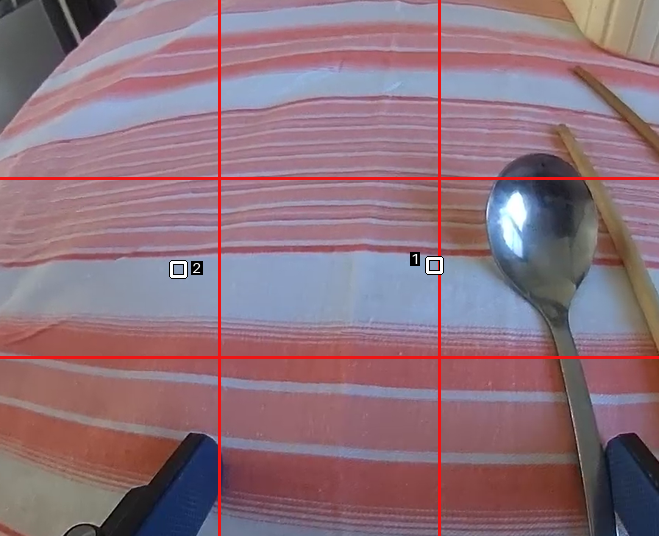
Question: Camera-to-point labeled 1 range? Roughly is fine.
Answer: Roughly 5 inches.

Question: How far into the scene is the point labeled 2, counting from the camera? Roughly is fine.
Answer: Roughly 6 inches.

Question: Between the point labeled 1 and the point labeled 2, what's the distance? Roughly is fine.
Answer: Roughly 3 inches.

